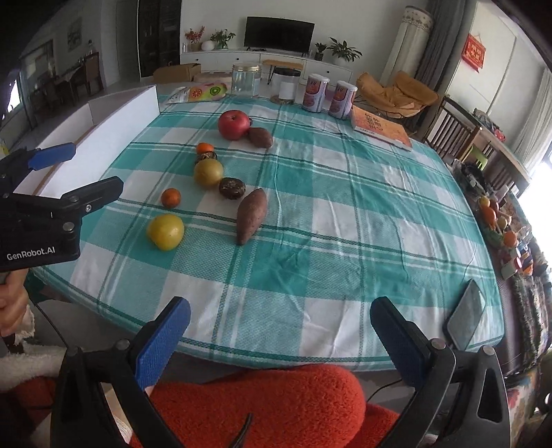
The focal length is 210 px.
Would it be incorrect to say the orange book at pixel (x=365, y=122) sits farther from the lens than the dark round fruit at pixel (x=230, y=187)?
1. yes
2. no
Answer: 2
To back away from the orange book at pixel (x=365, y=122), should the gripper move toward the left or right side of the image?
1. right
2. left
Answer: 2
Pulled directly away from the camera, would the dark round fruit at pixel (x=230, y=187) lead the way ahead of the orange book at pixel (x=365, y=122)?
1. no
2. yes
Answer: 1
